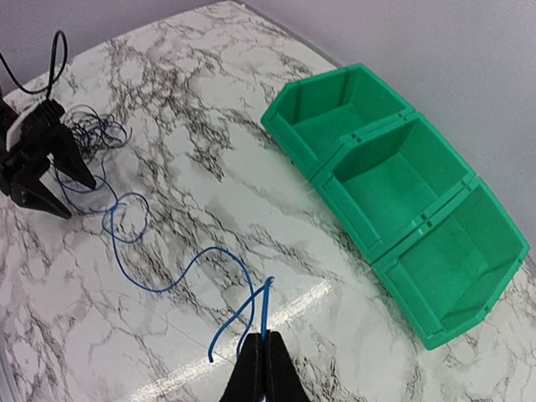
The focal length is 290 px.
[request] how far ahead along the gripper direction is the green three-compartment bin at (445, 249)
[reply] 20.2 centimetres more.
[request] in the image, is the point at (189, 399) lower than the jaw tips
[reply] Yes.
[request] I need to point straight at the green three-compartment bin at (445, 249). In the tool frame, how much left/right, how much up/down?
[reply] The gripper should go 24.6 centimetres to the right and 11.5 centimetres down.
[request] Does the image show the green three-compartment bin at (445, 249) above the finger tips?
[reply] Yes.
